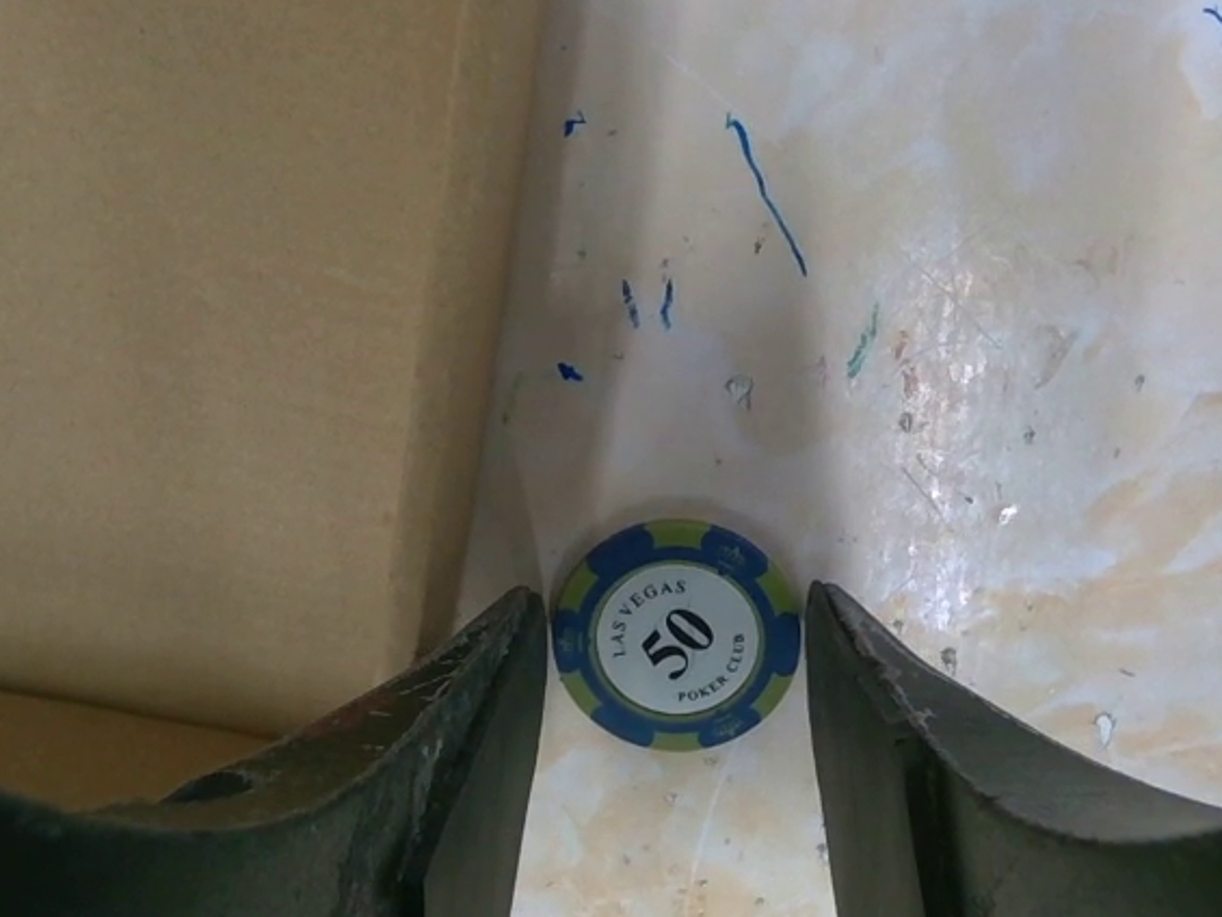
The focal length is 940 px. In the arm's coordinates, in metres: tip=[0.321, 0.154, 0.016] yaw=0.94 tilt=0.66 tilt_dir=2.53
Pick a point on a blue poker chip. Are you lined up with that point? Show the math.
Blue poker chip: at (678, 619)
Going straight down, the gripper lands at: (676, 604)
Error right in the image: about 0.000 m
Error up in the image: about -0.002 m
Image right, in the arm's axes = (cos(yaw), sin(yaw)) = (cos(0.94), sin(0.94)) = (0.590, 0.808)
Image up, in the arm's axes = (-sin(yaw), cos(yaw)) = (-0.808, 0.590)
Move = error right * image right + error up * image up = 0.000 * (0.590, 0.808) + (-0.002) * (-0.808, 0.590) = (0.002, -0.001) m
Target = tip + move = (0.321, 0.154) + (0.002, -0.001) = (0.323, 0.153) m
Length of the move = sqrt(0.002^2 + (-0.001)^2) = 0.002 m
Lined up (within 0.02 m)? 0.002 < 0.02, so yes
